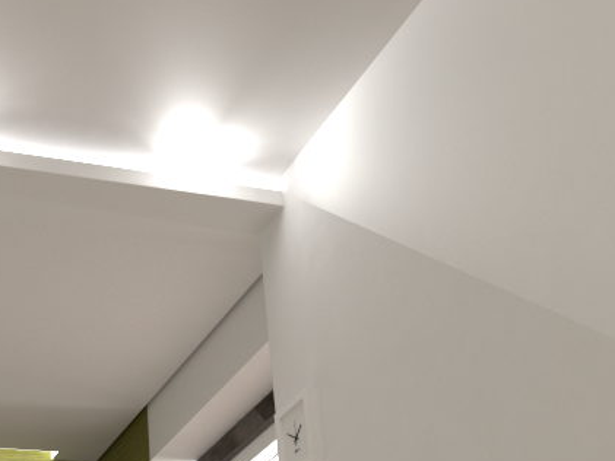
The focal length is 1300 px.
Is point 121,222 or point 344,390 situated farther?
point 121,222

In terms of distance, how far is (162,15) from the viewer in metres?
2.71

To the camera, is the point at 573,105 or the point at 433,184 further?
the point at 433,184

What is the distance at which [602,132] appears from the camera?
7.03 ft

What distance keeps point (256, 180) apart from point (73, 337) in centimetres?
90

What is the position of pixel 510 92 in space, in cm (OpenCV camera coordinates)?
(37, -25, 241)

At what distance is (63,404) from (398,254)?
1970mm

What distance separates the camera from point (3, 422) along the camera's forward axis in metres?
4.40

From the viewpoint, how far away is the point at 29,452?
187 inches

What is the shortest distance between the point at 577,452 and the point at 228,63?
1231 mm

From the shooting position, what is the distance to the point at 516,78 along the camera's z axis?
239 cm

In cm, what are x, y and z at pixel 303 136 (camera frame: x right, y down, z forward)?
(-1, -23, 317)

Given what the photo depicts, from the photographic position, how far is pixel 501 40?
246 centimetres

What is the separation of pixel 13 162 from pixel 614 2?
1472 mm

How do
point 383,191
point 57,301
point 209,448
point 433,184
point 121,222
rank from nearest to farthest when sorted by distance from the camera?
point 433,184 → point 383,191 → point 121,222 → point 57,301 → point 209,448

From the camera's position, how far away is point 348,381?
284cm

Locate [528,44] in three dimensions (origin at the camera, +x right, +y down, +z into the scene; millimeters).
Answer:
(395, -334, 2374)

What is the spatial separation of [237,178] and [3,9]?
871 millimetres

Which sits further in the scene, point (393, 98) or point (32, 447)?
point (32, 447)

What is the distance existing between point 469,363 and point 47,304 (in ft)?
5.27

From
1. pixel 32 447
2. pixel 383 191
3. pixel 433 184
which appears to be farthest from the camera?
pixel 32 447

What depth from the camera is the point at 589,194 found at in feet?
7.07

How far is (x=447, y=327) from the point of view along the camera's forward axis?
2.50 meters
